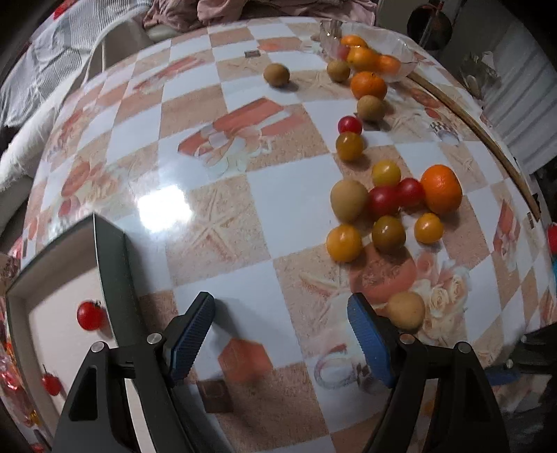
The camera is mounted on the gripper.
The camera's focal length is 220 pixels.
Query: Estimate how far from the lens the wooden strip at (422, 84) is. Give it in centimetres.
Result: About 19.5 cm from the camera.
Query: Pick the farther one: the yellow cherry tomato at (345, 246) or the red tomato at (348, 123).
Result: Farther: the red tomato
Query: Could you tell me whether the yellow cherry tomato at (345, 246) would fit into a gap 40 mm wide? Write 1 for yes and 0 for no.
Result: 1
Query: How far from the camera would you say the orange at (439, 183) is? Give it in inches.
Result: The orange at (439, 183) sits about 4.6 in away.
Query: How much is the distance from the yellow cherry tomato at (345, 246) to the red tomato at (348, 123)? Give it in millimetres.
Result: Somewhere around 98 mm.
